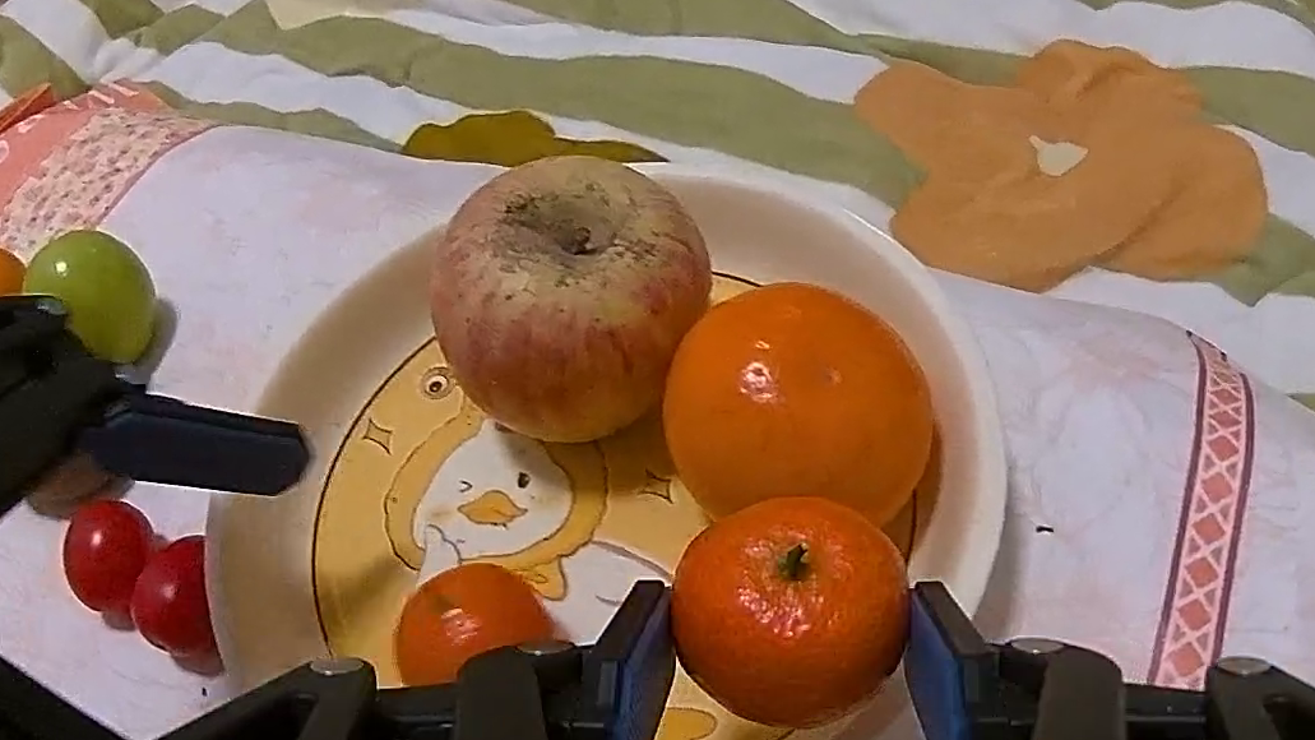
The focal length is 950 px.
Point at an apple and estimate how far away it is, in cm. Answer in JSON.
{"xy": [573, 271], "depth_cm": 21.0}
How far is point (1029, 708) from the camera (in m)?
0.098
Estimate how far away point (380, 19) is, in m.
0.775
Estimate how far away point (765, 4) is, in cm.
70.2
